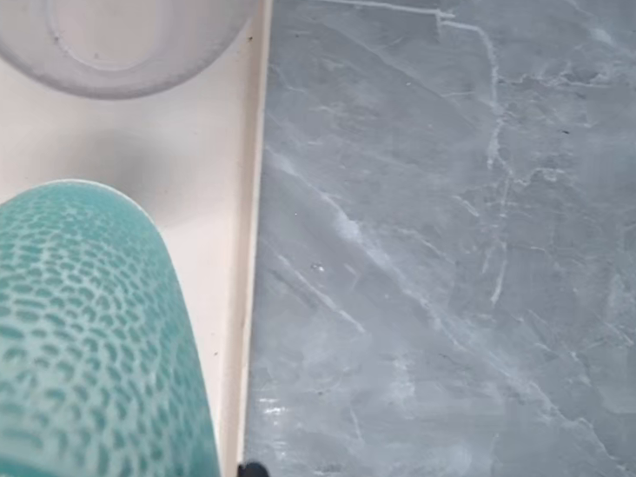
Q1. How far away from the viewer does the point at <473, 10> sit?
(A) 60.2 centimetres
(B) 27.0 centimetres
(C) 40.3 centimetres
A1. (B)

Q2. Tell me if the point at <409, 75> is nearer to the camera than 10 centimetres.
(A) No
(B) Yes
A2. (A)

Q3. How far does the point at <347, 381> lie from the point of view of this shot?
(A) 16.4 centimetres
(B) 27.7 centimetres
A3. (B)

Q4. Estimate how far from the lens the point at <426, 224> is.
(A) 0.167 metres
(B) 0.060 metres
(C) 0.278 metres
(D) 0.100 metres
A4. (C)

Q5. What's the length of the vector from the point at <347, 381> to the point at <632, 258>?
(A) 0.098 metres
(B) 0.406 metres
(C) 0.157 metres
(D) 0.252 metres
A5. (C)

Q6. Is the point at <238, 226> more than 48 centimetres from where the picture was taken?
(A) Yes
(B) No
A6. (B)

